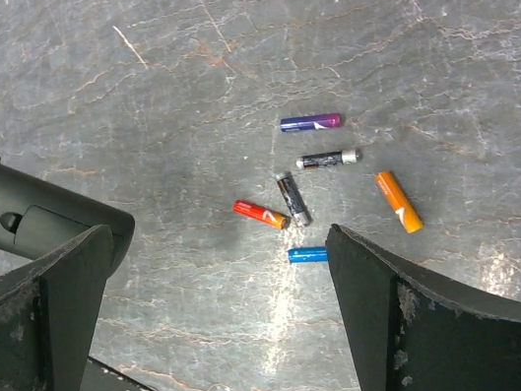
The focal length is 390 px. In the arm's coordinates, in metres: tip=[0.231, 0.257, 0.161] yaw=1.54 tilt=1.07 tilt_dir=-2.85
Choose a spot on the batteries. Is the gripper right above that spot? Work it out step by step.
Batteries: at (293, 198)
Going straight down, the gripper lands at: (320, 232)
Error right in the picture ≈ -0.017 m
Error up in the picture ≈ 0.024 m
Picture right, in the arm's axes = (cos(yaw), sin(yaw)) = (cos(1.54), sin(1.54)) = (0.031, 1.000)
Picture up, in the arm's axes = (-sin(yaw), cos(yaw)) = (-1.000, 0.031)
Move = error right * picture right + error up * picture up = -0.017 * (0.031, 1.000) + 0.024 * (-1.000, 0.031) = (-0.025, -0.016) m
Goal = tip + move = (0.231, 0.257) + (-0.025, -0.016) = (0.206, 0.241) m
Length of the move = sqrt((-0.025)^2 + (-0.016)^2) = 0.030 m
Lined up (within 0.02 m)? 0.030 >= 0.02, so no
